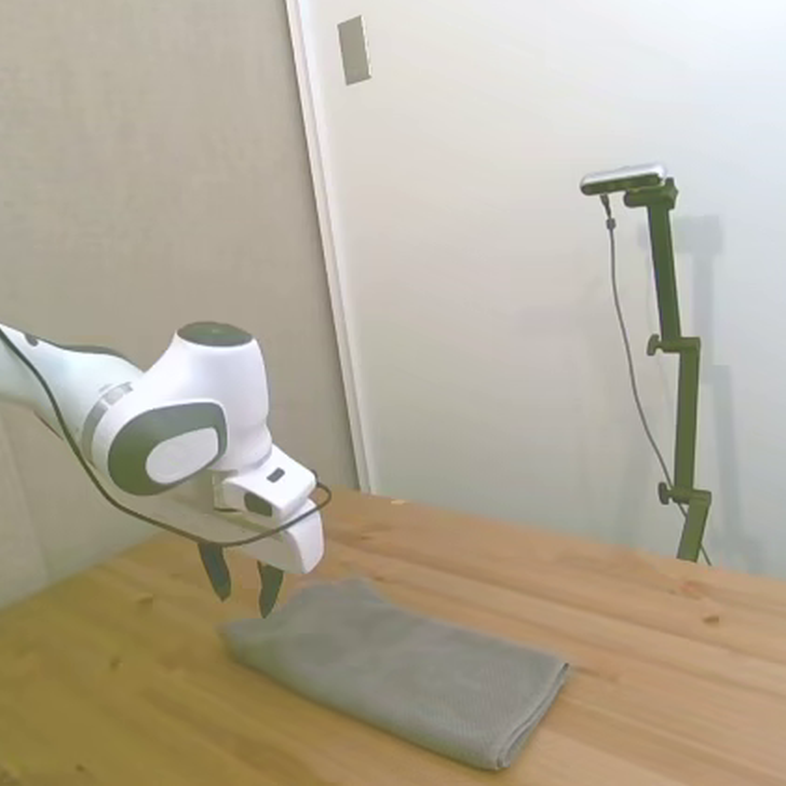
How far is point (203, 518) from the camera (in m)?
0.785
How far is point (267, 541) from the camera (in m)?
0.751
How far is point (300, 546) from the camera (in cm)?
72.5
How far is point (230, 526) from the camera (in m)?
0.769
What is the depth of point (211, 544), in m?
0.811
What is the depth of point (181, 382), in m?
0.637
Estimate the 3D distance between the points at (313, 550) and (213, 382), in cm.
20.8
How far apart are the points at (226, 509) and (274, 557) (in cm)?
7.2
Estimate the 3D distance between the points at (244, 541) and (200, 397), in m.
0.194
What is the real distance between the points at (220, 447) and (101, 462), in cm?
10.1
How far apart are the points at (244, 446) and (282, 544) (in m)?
0.114
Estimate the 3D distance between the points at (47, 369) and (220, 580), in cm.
31.5
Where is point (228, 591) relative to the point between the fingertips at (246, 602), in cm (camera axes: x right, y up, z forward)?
-2.3, 1.1, 0.6
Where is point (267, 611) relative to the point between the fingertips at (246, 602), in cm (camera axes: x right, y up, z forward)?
2.8, -0.3, -2.6
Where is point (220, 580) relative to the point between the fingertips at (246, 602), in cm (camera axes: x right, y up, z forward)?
-2.7, 2.9, -1.4
